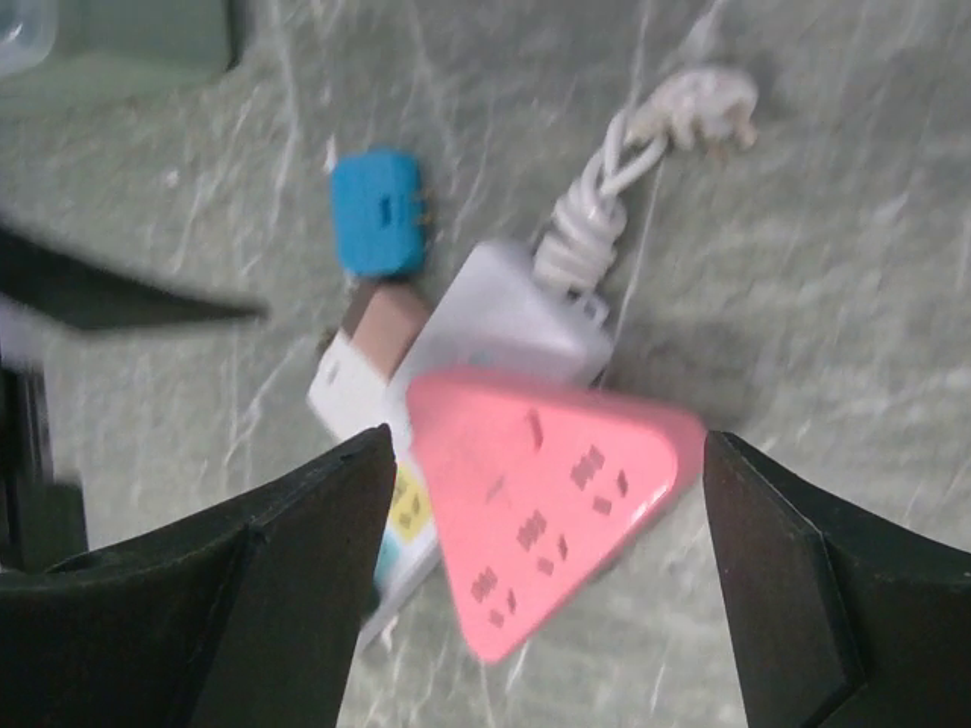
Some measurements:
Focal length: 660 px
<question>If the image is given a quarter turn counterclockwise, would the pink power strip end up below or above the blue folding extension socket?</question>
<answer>above</answer>
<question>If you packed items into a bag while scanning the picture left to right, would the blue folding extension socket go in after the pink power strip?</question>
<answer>no</answer>
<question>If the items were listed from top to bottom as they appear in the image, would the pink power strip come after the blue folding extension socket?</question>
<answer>yes</answer>
